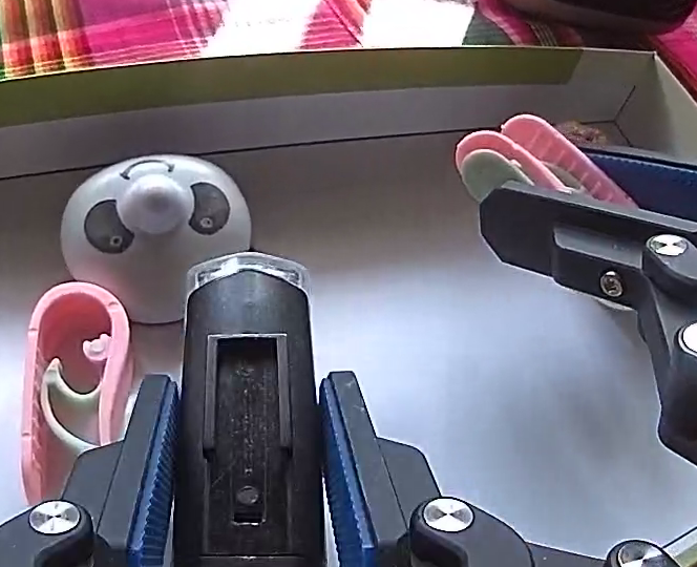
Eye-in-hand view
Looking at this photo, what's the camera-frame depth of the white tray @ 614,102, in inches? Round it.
~9 in
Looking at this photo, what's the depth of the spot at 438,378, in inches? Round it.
~6 in
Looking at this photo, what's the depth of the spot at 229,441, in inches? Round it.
~4 in
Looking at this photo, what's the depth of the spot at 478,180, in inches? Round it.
~6 in
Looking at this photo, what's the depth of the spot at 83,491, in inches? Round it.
~3 in
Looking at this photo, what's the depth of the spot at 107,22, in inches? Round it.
~8 in
